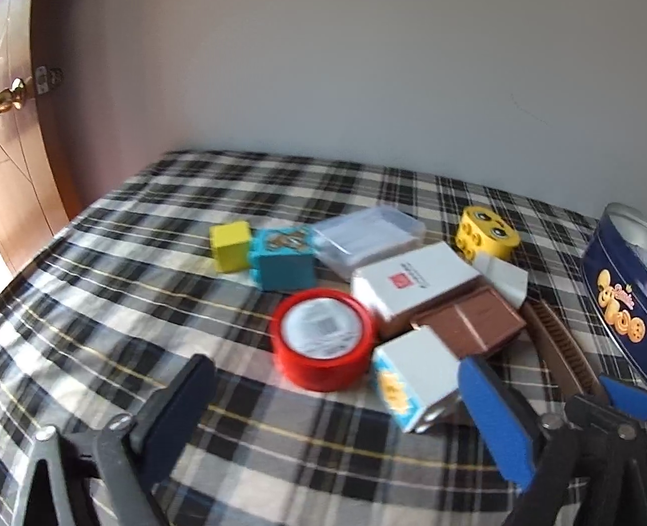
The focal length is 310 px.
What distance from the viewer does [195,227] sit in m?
0.275

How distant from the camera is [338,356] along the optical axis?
14.5 centimetres

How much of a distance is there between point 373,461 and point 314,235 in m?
0.158

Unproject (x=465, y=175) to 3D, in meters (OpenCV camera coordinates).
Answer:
(0.194, -0.122, 0.377)

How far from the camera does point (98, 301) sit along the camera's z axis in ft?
0.639

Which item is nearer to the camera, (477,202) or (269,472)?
(269,472)

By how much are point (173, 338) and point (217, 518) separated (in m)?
0.113

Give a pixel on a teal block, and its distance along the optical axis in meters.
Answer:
[282, 258], 0.196 meters

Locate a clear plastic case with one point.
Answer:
(371, 238)

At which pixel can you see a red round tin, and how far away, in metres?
(323, 338), 0.153 metres

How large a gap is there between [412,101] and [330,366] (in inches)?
13.47

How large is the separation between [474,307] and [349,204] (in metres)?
0.174

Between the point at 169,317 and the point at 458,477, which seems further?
the point at 169,317

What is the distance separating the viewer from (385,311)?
0.169m

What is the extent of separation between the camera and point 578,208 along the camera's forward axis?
344 mm

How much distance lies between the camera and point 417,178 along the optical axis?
375mm

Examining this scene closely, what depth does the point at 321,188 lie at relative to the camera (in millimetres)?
337

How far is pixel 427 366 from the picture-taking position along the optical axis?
13.1cm

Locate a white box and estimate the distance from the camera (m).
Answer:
(415, 282), 0.181 m

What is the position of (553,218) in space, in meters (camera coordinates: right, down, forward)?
(0.304, -0.062, 0.321)

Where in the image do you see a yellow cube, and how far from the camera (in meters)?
(229, 246), 0.213 meters
